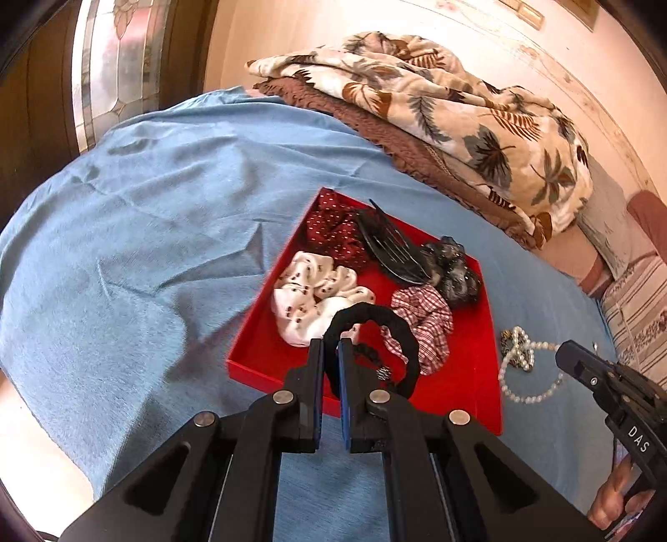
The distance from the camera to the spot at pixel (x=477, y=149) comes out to 41.5 cm.
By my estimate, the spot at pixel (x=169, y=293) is 18.2 cm from the camera.
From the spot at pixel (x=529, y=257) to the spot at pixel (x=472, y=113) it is 36.4 cm.
